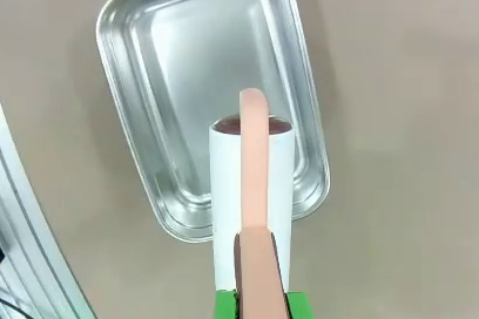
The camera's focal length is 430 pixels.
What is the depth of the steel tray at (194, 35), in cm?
28.2
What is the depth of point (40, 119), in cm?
31.3
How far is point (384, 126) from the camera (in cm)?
34.3
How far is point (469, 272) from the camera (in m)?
0.417
